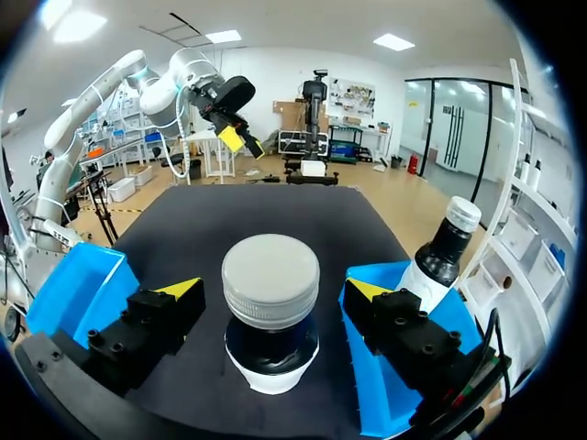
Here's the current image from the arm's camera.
distance from camera to point column 247, row 316 in cm? Just the number. 7
distance from camera to point column 324, row 93 in cm? Just the number. 202
distance from camera to point column 250, row 176 in cm? Just the number. 286
distance from camera to point column 417, row 159 in cm? Just the number. 339
distance from camera to point column 201, row 104 in cm? Just the number. 32
